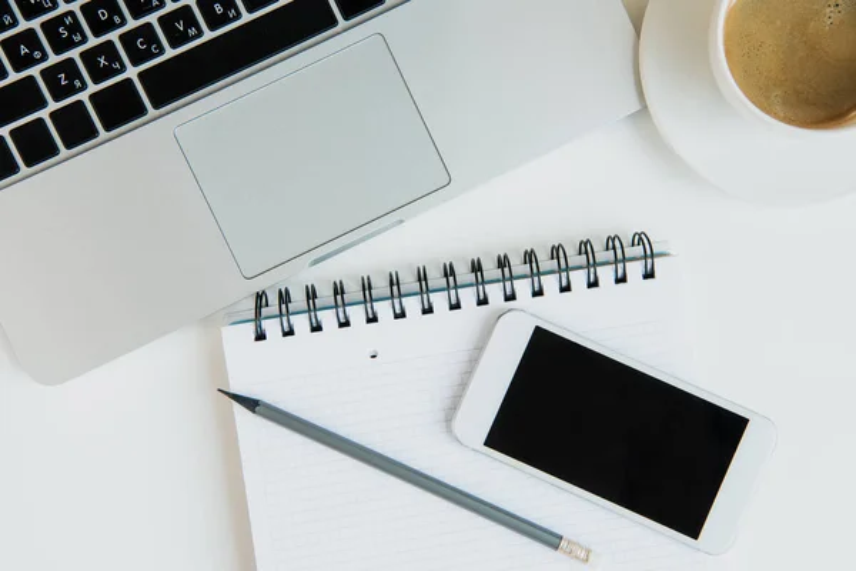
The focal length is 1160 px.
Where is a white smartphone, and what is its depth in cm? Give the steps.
Pixel: (615, 431)
Endpoints: (475, 369), (749, 491)
Size in pixels = √((749 - 475)² + (491 - 369)²) = 300 px
Real size ≈ 13.8 cm
Depth = focal length × real size / size in pixels = 1160 × 13.8 / 300 = 53.4 cm
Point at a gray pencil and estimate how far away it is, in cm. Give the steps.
Pixel: (415, 477)
Endpoints: (218, 388), (592, 560)
Size in pixels = √((592 - 218)² + (560 - 388)²) = 412 px
Real size ≈ 18.9 cm
Depth = focal length × real size / size in pixels = 1160 × 18.9 / 412 = 53.2 cm
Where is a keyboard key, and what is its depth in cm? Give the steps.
Pixel: (117, 104)
Endpoints: (96, 112), (141, 97)
Size in pixels = √((141 - 96)² + (112 - 97)²) = 47 px
Real size ≈ 2.0 cm
Depth = focal length × real size / size in pixels = 1160 × 2.0 / 47 = 49.4 cm
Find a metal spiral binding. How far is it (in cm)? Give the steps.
Pixel: (452, 286)
Endpoints: (253, 320), (655, 251)
Size in pixels = √((655 - 253)² + (320 - 251)²) = 408 px
Real size ≈ 18.9 cm
Depth = focal length × real size / size in pixels = 1160 × 18.9 / 408 = 53.7 cm
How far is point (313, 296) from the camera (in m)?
0.54
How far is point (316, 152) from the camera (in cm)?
51.2
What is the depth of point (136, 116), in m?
0.50
